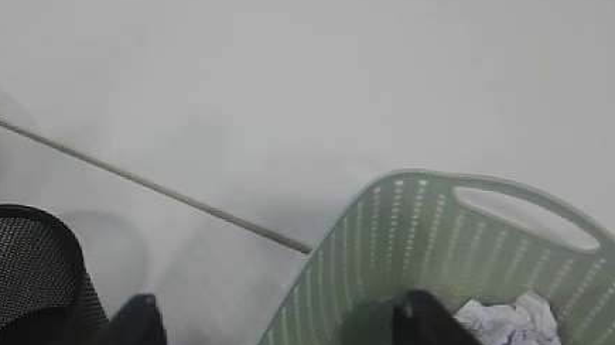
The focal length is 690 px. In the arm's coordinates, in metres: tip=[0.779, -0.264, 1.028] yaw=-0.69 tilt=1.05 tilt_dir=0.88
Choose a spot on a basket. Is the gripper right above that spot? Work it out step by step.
Basket: at (422, 266)
Going straight down, the gripper lands: below the image
Offset right in the image: about 0.085 m
Offset up in the image: about 0.128 m
Image right, in the arm's axes = (cos(yaw), sin(yaw)) = (cos(-0.69), sin(-0.69)) = (0.771, -0.637)
Image up, in the arm's axes = (-sin(yaw), cos(yaw)) = (0.637, 0.771)
Move = offset right * image right + offset up * image up = 0.085 * (0.771, -0.637) + 0.128 * (0.637, 0.771) = (0.147, 0.045) m
New position = tip + move = (0.779, -0.264) + (0.147, 0.045) = (0.926, -0.219) m
Distance to move = sqrt(0.147^2 + 0.045^2) = 0.154 m
Lined up (within 0.02 m)? 0.154 >= 0.02, so no
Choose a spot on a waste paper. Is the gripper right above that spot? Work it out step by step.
Waste paper: at (512, 335)
Going straight down, the gripper lands: below the image
Offset right in the image: about 0.121 m
Offset up in the image: about 0.082 m
Image right, in the arm's axes = (cos(yaw), sin(yaw)) = (cos(-0.69), sin(-0.69)) = (0.771, -0.637)
Image up, in the arm's axes = (-sin(yaw), cos(yaw)) = (0.637, 0.771)
Move = offset right * image right + offset up * image up = 0.121 * (0.771, -0.637) + 0.082 * (0.637, 0.771) = (0.146, -0.014) m
New position = tip + move = (0.779, -0.264) + (0.146, -0.014) = (0.925, -0.278) m
Distance to move = sqrt(0.146^2 + (-0.014)^2) = 0.147 m
Lined up (within 0.02 m)? 0.147 >= 0.02, so no
